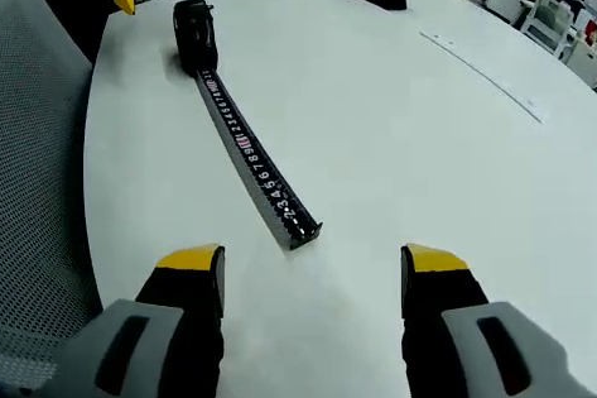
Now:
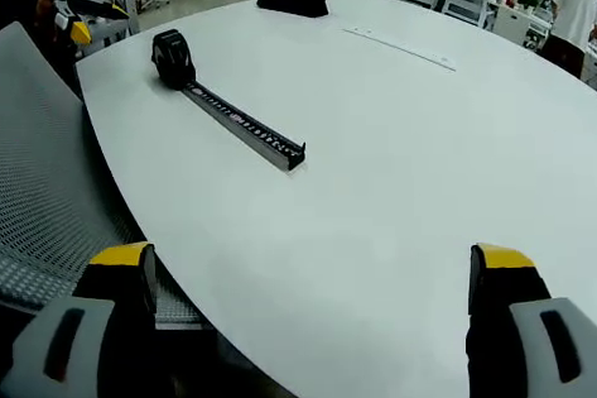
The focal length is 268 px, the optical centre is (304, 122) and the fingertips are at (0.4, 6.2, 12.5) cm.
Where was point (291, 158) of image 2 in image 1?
[296, 236]
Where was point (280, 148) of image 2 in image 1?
[287, 214]
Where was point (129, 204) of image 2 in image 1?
[87, 224]
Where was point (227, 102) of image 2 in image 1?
[241, 115]
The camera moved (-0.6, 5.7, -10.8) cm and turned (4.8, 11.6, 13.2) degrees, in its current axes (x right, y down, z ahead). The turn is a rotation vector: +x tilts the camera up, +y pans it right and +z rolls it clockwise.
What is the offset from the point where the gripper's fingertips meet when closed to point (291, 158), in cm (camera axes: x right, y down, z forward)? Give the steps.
Same point in image 1: (296, 236)
Lens distortion: small
Corrected for the turn = (296, 236) rotated by (-4.8, -11.6, -13.2) degrees = (271, 271)
Shift in y = 271 − 158 = 113 px
Pixels from centre = 271 − 122 = 149 px
Depth = (focal length × move down − pixels from centre × move ahead) ÷ shift = (268 × 5.7 − 149 × (-10.8)) ÷ 113 = (1527.6 − (-1609.2)) ÷ 113 = 3136.8 ÷ 113 = 27.8 cm
Right of the camera = (x − centre x) × depth ÷ focal length = (291 − 304) × 27.8 ÷ 268 = -1.3 cm
Down from the camera = (y − centre y) × depth ÷ focal length = (158 − 122) × 27.8 ÷ 268 = 3.7 cm
From the fingertips = (right, down, depth) − fingertips = (-1.3, 3.7, 27.8) − (0.4, 6.2, 12.5) = (-1.7, -2.5, 15.3) cm
If I closed now, would that point be between the fingertips? no
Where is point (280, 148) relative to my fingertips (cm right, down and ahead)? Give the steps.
Same point in image 1: (287, 214)
Lens distortion: small
Corrected for the turn = (287, 214) rotated by (-4.8, -11.6, -13.2) degrees = (256, 251)
Shift in y = 251 − 148 = 103 px
Pixels from centre = 251 − 122 = 129 px
Depth = (focal length × move down − pixels from centre × move ahead) ÷ shift = (268 × 5.7 − 129 × (-10.8)) ÷ 103 = (1527.6 − (-1393.2)) ÷ 103 = 2920.8 ÷ 103 = 28.4 cm
Right of the camera = (x − centre x) × depth ÷ focal length = (280 − 304) × 28.4 ÷ 268 = -2.5 cm
Down from the camera = (y − centre y) × depth ÷ focal length = (148 − 122) × 28.4 ÷ 268 = 2.8 cm
From the fingertips = (right, down, depth) − fingertips = (-2.5, 2.8, 28.4) − (0.4, 6.2, 12.5) = (-2.9, -3.4, 15.9) cm
If I closed now, would that point be between the fingertips? no
